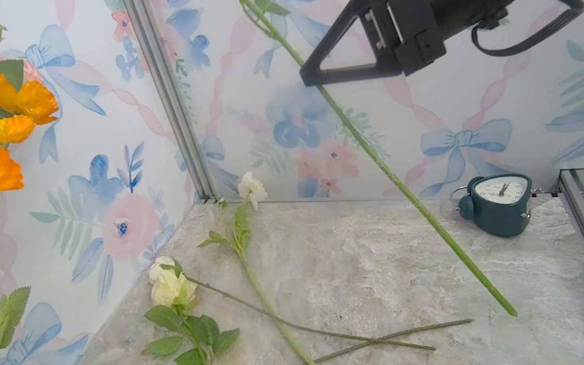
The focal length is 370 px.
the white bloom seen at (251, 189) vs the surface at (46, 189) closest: the surface at (46, 189)
